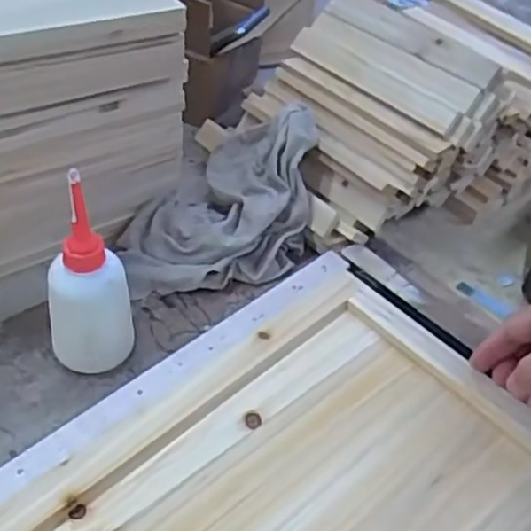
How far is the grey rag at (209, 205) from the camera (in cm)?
63.3
